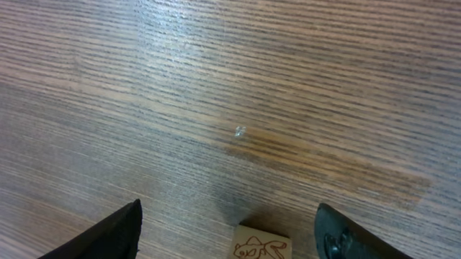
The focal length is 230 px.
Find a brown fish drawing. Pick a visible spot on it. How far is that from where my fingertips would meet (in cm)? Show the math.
Where the fingertips would meet: pixel (227, 214), depth ≈ 9.5 cm
Brown fish drawing: pixel (263, 247), depth ≈ 11.8 cm
Ahead = object depth − fingertip depth = 11.8 − 9.5 = 2.3 cm
Right of the fingertips ≈ 1.8 cm
Down from the fingertips ≈ 2.5 cm
Distance = √(ahead² + right² + down²) = √(2.3² + 1.8² + 2.5²) = 3.8 cm
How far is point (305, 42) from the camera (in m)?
0.10
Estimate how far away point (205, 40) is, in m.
0.11
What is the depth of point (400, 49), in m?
0.10
